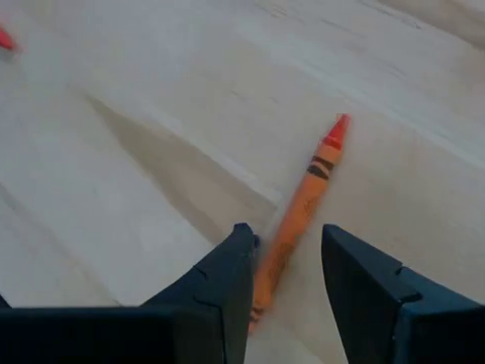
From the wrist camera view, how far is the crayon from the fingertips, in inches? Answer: 0.8
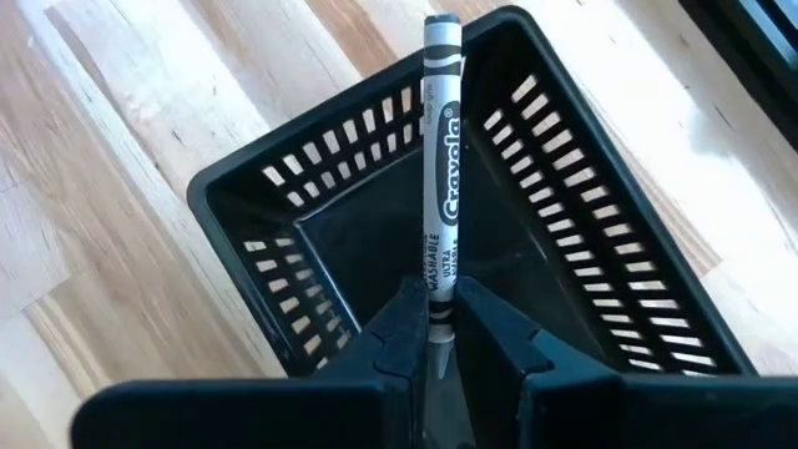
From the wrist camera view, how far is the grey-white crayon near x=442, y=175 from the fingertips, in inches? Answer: 1.5
